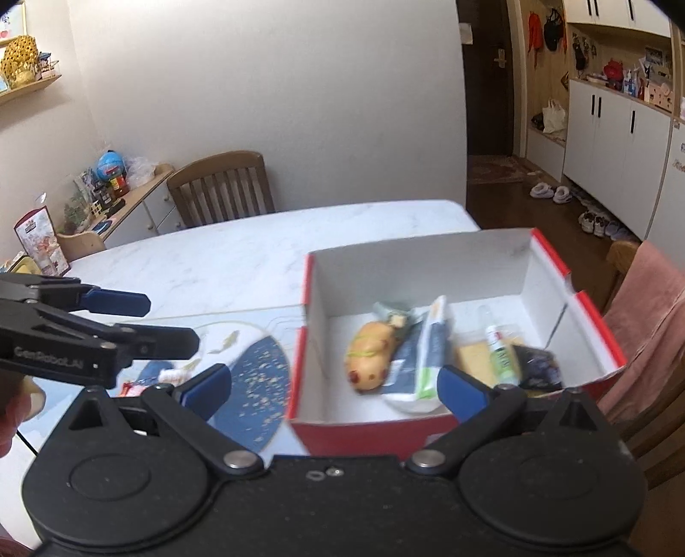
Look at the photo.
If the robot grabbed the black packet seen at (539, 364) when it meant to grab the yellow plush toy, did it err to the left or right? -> right
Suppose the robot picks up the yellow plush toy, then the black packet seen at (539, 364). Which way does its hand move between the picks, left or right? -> right
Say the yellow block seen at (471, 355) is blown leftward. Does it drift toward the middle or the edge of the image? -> the middle
